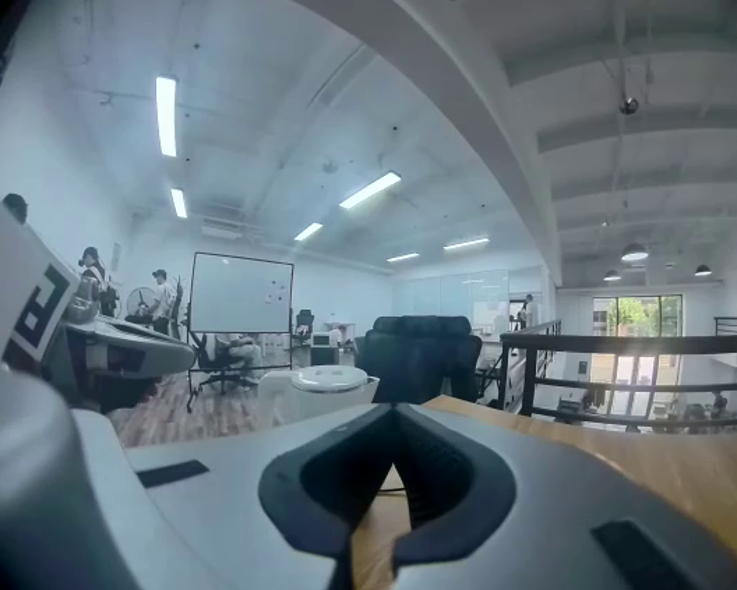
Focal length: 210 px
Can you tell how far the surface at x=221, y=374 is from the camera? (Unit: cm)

268 centimetres, roughly.

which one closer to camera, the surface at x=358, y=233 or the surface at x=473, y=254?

Pretty sure it's the surface at x=473, y=254.

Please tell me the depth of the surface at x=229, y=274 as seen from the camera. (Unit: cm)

232 centimetres or so.

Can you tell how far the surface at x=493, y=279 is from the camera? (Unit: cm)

Roughly 518 centimetres from the viewpoint.

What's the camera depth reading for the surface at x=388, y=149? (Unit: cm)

Roughly 298 centimetres.

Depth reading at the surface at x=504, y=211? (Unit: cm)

Close to 426 centimetres.

